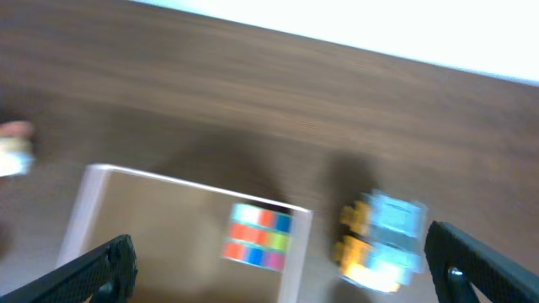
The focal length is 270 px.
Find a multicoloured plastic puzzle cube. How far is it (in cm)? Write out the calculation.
Location: (258, 231)
Edges: (229, 230), (288, 243)
Size in pixels = √((288 - 229)² + (243 - 230)²) = 60 px
Physical size ≈ 5.9 cm
Depth = focal length · physical size / size in pixels = 270 · 5.9 / 60 = 26.6 cm
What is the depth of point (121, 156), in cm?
33.6
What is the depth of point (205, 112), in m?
0.35
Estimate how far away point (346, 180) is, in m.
0.34
